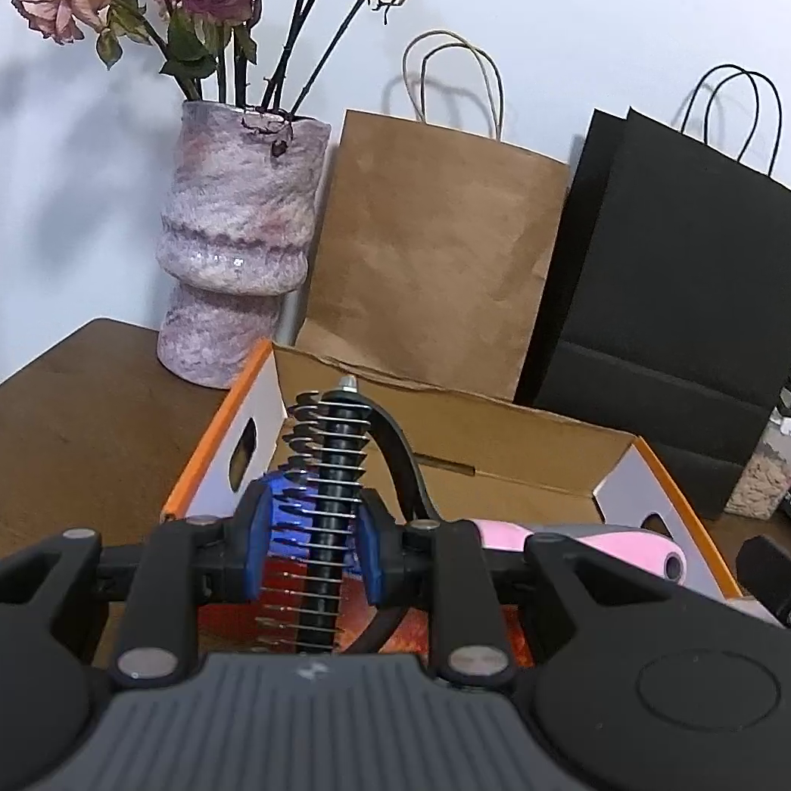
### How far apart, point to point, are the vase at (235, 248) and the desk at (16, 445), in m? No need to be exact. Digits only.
0.22

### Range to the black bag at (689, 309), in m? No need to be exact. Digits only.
0.40

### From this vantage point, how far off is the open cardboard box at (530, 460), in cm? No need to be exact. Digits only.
45

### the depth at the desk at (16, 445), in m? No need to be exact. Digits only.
0.35

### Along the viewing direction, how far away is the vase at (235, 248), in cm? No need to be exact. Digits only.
43

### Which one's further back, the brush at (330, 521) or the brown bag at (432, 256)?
brown bag

